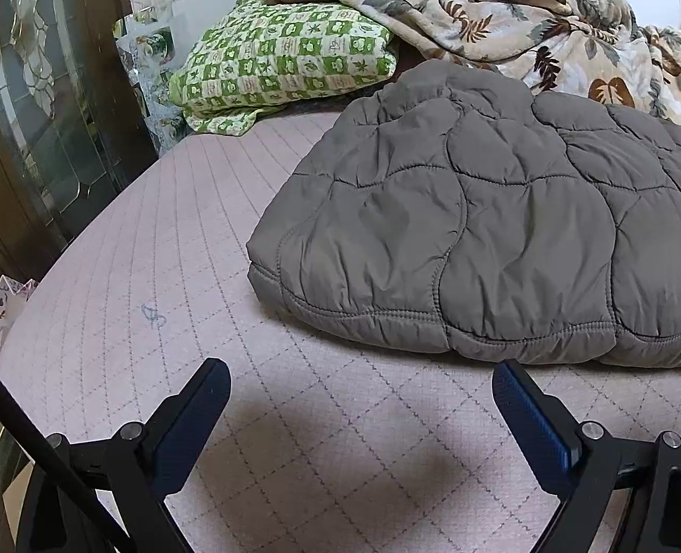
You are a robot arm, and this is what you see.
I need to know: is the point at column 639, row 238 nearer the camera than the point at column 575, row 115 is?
yes

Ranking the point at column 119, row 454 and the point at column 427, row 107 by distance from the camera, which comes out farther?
Comparing how far the point at column 119, row 454 and the point at column 427, row 107 are from the camera, the farther is the point at column 427, row 107.

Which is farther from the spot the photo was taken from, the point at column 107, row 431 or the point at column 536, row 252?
Checking the point at column 107, row 431 against the point at column 536, row 252, the farther from the camera turns out to be the point at column 107, row 431.

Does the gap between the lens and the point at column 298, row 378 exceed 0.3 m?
no

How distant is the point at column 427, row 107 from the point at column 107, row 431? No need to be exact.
distance from the point at column 107, row 431 to the point at column 427, row 107 is roughly 0.36 m

